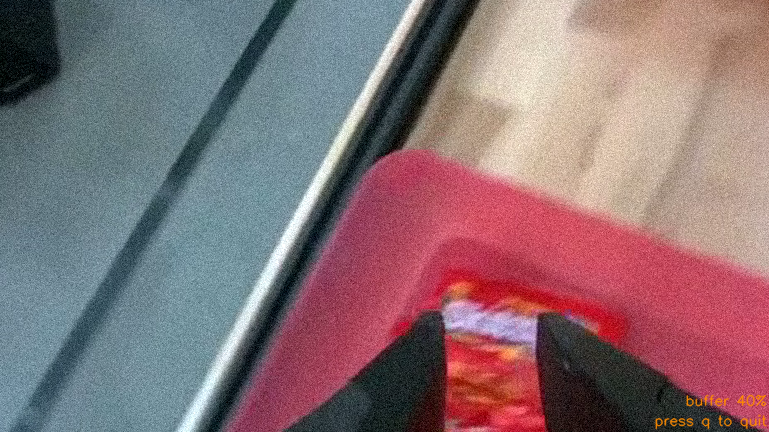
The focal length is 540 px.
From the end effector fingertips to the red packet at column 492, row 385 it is 11 cm.
